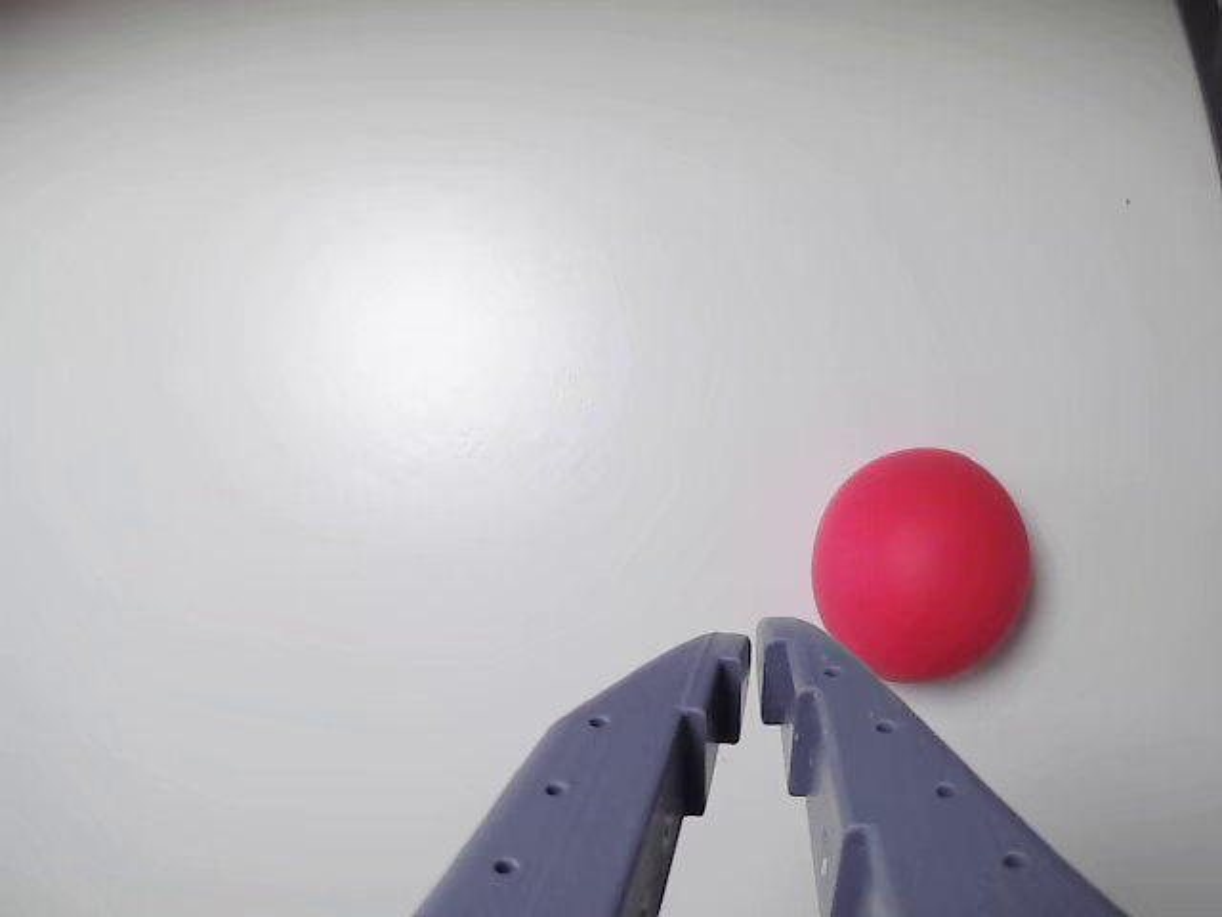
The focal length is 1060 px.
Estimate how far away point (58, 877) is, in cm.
28.1
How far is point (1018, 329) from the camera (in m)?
0.308
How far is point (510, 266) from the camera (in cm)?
30.7
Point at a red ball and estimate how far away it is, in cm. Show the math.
Position in the image: (923, 553)
Edge pixels: (922, 449), (922, 681)
Span in pixels = 681 - 449 = 232 px
Physical span ≈ 6.0 cm
Distance = focal length × physical span / span in pixels = 1060 × 6.0 / 232 = 27.4 cm
